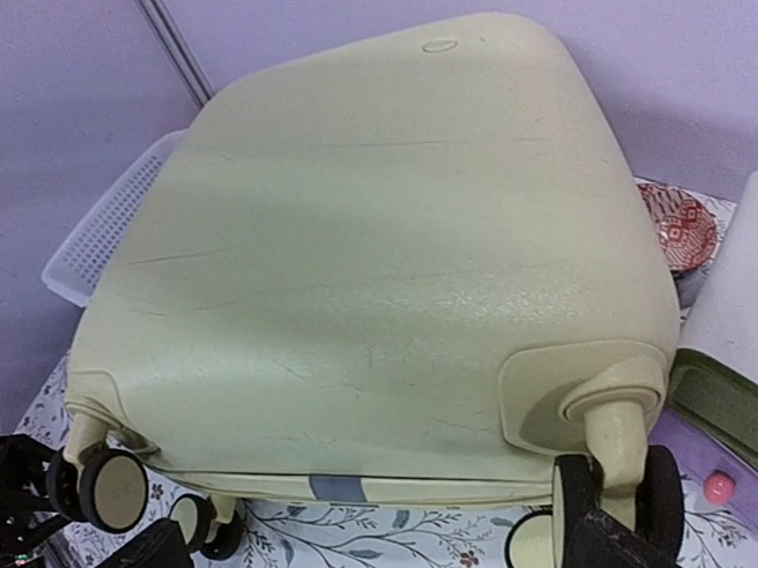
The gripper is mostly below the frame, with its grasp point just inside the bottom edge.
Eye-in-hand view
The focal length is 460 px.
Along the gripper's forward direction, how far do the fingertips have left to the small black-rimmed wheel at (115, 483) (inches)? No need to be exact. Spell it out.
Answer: four inches
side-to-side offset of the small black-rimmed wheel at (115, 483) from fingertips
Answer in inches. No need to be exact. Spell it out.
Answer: left: six inches
